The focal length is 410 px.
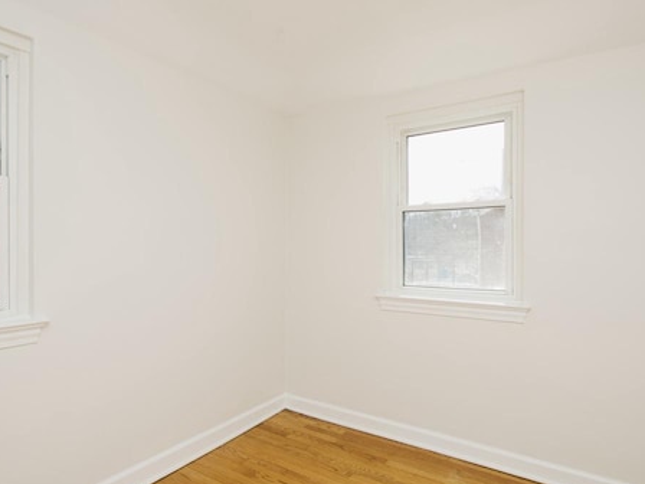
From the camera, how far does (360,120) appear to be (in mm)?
3080

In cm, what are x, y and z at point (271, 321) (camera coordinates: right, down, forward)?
(-42, 64, 334)

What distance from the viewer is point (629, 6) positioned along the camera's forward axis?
198cm

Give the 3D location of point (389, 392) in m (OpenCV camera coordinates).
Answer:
(0.47, 1.07, 2.96)

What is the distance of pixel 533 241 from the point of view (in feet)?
8.03

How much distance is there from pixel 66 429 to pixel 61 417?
0.25 feet

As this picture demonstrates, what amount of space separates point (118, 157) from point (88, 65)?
465 mm

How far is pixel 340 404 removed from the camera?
3180mm

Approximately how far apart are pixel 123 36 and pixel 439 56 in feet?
5.93

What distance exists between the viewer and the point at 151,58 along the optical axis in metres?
2.34

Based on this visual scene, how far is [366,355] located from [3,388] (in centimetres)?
214

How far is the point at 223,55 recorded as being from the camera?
2.57 metres

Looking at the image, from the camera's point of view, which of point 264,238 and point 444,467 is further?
point 264,238

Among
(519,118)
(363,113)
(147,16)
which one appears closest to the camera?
(147,16)

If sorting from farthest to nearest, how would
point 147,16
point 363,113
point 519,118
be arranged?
point 363,113 → point 519,118 → point 147,16

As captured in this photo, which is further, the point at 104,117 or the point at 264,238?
the point at 264,238

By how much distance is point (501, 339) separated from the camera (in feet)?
8.35

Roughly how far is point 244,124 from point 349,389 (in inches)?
83.8

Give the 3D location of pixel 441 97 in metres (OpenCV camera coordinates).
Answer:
(0.79, -0.97, 2.75)

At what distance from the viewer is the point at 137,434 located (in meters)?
2.30

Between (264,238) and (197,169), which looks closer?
(197,169)

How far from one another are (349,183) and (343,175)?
0.09 metres

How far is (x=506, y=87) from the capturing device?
8.26 ft
